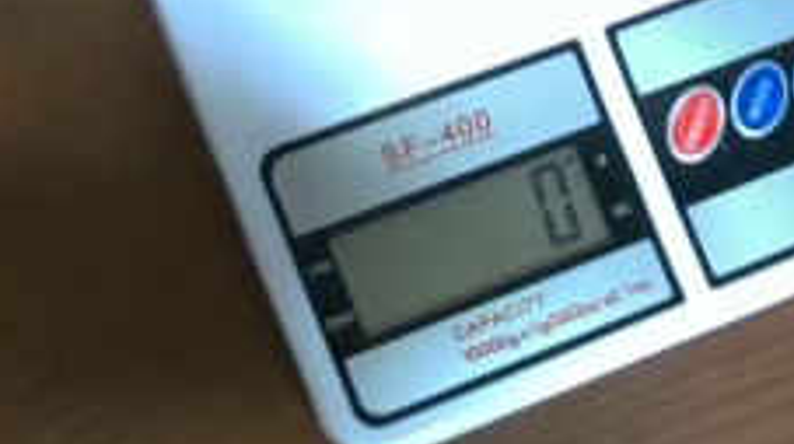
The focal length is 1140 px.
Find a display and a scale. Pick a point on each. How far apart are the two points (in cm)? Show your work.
Display: pixel (512, 222), depth ≈ 21.7 cm
Scale: pixel (599, 103), depth ≈ 22.1 cm
Offset in the image plane ≈ 2.9 cm
Depth offset = 22.1 − 21.7 = 0.4 cm
Straight-line distance = √(offset in the image plane² + depth offset²) = √(2.9² + 0.4²) = 2.9 cm
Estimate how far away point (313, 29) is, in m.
0.216
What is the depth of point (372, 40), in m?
0.217
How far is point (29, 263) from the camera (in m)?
0.227
